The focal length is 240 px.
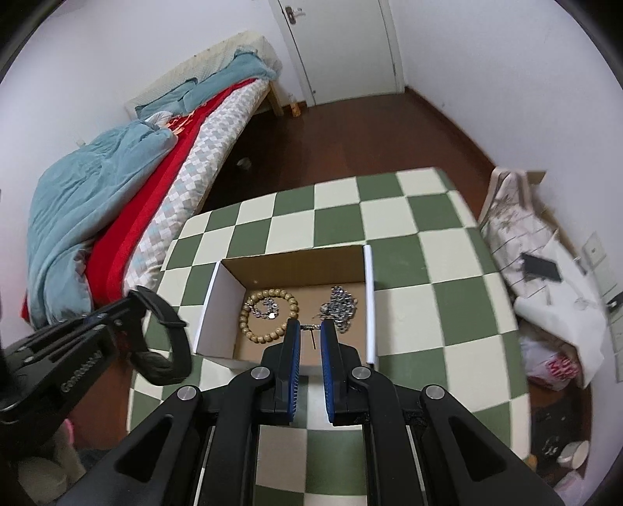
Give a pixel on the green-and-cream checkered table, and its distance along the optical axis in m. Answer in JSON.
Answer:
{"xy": [335, 218], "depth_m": 0.360}

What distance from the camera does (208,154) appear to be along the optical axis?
702 millimetres

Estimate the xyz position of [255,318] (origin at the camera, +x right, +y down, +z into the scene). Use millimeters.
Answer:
(-70, 69, 299)

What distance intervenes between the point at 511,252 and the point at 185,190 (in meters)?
0.903

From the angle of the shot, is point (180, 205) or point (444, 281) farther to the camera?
point (180, 205)

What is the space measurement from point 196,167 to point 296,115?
153.0 centimetres

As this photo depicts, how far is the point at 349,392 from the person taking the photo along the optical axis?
7.0 centimetres

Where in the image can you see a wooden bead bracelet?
(293, 309)

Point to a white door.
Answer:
[343, 47]

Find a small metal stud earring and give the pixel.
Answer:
[312, 329]

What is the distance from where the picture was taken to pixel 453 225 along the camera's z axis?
0.972ft

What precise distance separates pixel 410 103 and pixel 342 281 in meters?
1.962

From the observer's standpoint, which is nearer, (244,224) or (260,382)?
(260,382)

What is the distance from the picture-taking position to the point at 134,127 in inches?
27.19

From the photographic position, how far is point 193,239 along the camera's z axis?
1.425 ft

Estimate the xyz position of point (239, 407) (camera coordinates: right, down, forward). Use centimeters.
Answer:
(-2.0, 4.1, 5.8)

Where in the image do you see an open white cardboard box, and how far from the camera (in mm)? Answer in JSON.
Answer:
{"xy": [370, 296], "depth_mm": 201}

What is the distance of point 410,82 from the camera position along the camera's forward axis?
1.490 m

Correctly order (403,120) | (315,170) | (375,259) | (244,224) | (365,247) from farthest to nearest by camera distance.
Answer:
(403,120) → (315,170) → (244,224) → (375,259) → (365,247)

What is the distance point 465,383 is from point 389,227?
0.745ft

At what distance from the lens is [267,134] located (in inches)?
66.61

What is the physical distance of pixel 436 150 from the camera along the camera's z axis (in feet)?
3.556
